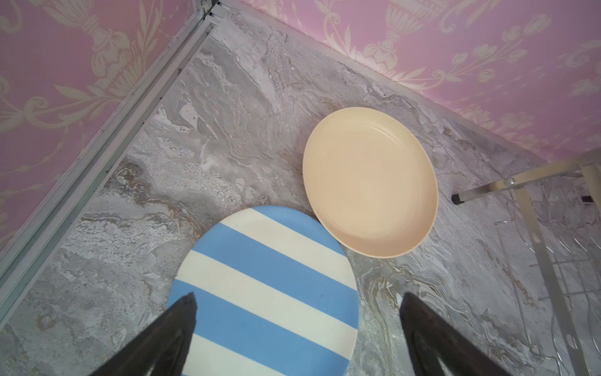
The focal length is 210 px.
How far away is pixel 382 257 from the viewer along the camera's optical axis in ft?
0.83

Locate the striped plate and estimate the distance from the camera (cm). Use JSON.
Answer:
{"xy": [266, 276], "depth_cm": 24.0}

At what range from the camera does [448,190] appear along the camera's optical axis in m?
0.34

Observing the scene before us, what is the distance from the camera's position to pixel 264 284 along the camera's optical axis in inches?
9.33

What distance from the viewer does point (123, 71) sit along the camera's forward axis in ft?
0.97

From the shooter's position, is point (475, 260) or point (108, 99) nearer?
point (108, 99)

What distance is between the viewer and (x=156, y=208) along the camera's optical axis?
9.40 inches

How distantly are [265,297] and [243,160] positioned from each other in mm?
156

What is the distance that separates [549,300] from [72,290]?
0.61 m

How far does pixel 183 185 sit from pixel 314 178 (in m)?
0.16

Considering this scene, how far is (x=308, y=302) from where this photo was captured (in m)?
0.24

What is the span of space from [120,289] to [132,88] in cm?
26.8

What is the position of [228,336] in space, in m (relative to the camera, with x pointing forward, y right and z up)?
(0.215, -0.071, -0.145)

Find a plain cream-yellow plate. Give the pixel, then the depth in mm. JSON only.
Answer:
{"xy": [370, 182], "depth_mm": 308}

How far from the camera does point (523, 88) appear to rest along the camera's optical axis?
0.34 metres

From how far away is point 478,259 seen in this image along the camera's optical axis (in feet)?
1.03

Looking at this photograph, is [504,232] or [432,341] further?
[504,232]

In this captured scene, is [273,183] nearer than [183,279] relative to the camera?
No

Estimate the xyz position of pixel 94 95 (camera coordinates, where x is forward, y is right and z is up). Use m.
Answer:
(0.267, -0.259, 0.105)
